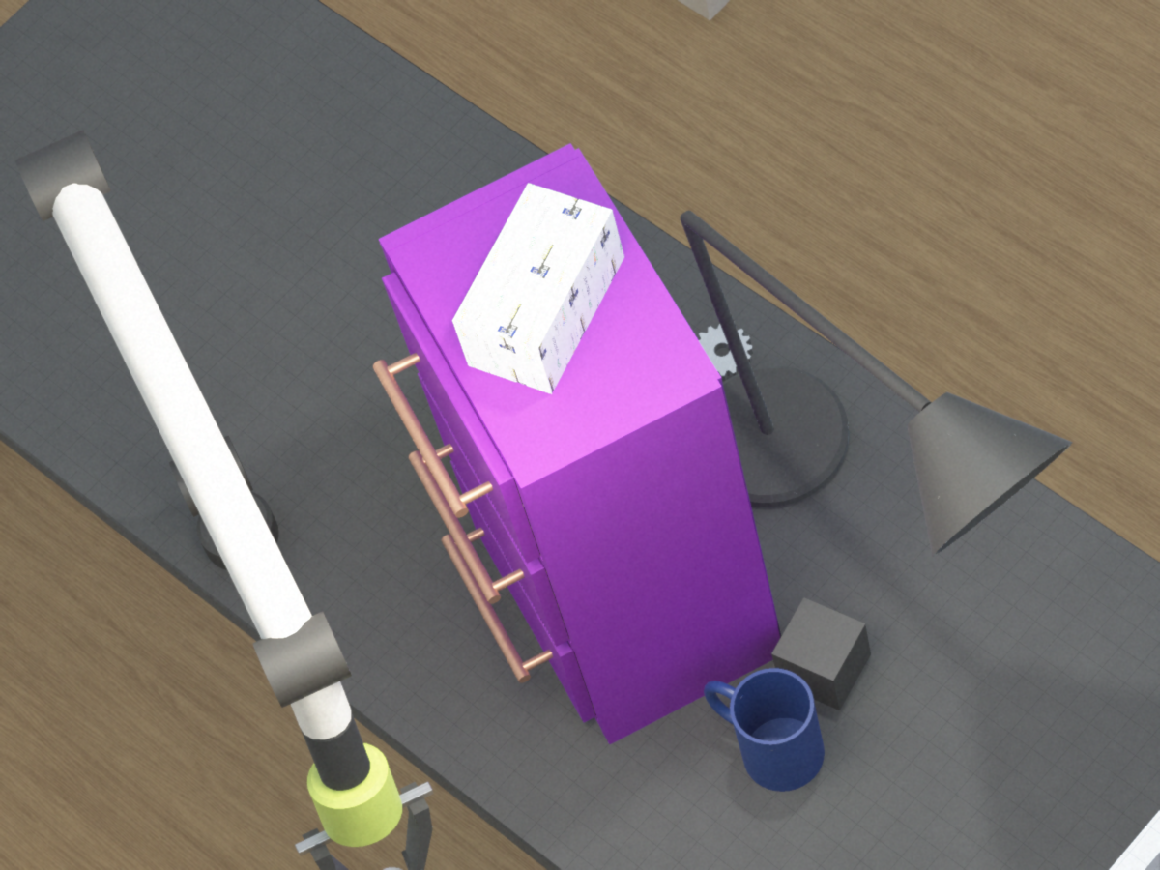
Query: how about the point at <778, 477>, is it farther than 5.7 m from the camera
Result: no
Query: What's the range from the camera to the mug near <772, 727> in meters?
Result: 3.05 m
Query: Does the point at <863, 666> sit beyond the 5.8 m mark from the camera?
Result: no
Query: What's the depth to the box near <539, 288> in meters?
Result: 2.68 m
